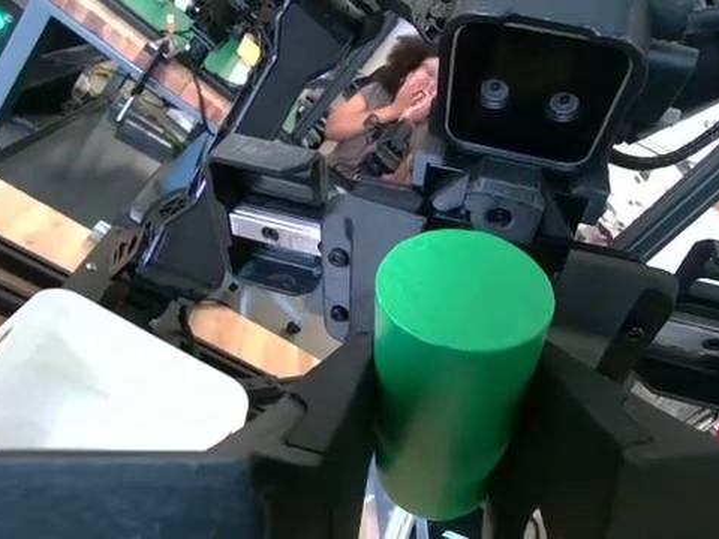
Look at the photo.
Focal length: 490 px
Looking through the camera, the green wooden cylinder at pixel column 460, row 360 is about 7 centimeters away.
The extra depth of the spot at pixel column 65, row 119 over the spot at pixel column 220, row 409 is 173 centimeters.
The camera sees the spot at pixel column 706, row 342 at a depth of 15 centimeters.
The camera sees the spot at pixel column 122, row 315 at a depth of 49 centimeters.
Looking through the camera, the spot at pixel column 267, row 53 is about 36 centimeters away.
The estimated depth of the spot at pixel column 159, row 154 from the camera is 237 centimeters.
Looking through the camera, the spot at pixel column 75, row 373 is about 45 centimeters away.
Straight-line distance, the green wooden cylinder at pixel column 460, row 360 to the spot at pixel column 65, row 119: 256 centimeters.
